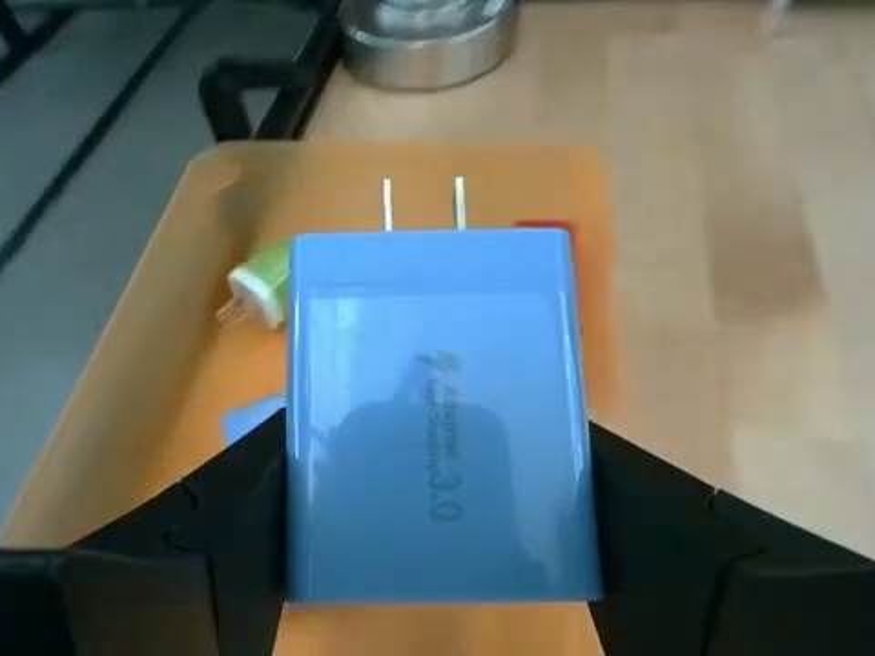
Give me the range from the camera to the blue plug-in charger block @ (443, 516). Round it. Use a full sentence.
The distance between the camera and the blue plug-in charger block @ (443, 516) comes out to 3 inches.
